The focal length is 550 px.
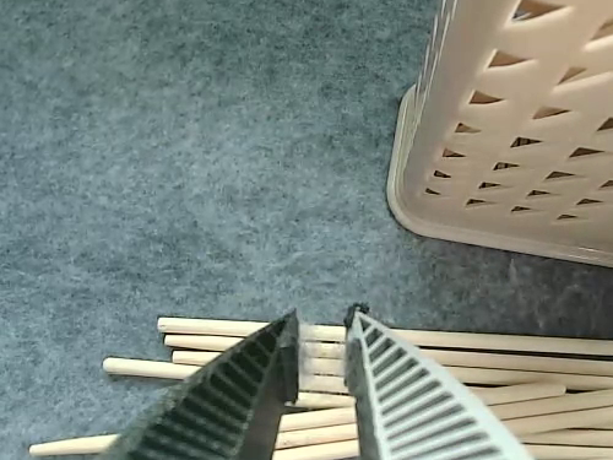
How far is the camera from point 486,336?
205 mm

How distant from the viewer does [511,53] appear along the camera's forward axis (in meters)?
0.12

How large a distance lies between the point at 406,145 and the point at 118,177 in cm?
12.1

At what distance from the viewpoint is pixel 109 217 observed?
0.23 m

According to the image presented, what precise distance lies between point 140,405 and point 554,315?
0.526 ft

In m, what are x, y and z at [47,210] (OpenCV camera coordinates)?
(-0.107, -0.008, 0.230)

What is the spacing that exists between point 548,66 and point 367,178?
118 millimetres

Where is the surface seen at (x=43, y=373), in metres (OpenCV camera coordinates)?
(-0.098, 0.054, 0.208)

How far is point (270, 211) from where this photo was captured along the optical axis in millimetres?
229

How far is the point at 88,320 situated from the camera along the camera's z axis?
0.21 m

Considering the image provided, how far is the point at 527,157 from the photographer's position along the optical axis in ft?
0.51

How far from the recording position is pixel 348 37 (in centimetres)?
25.7

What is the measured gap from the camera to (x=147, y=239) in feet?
0.74

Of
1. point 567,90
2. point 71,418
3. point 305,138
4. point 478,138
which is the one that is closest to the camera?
point 567,90

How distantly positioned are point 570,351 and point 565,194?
0.07m

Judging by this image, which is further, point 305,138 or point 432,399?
point 305,138

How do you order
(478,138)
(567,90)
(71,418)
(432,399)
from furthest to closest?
(71,418)
(478,138)
(567,90)
(432,399)

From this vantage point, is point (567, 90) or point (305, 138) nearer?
point (567, 90)

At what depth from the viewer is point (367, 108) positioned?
0.24 m

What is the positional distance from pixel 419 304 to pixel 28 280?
15.4cm

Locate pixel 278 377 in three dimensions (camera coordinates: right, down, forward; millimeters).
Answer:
(-6, 33, 122)

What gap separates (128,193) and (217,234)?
42 millimetres
